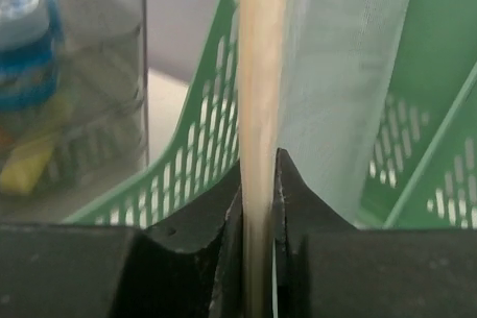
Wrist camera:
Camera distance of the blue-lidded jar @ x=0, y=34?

0.249 meters.

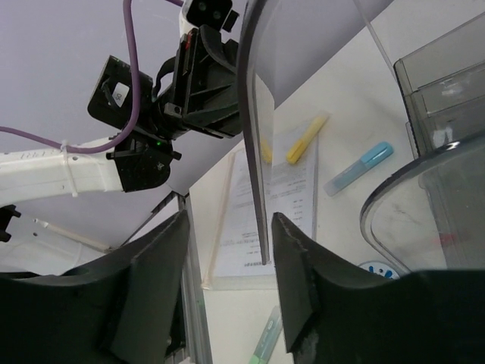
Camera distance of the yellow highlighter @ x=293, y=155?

0.565 meters.

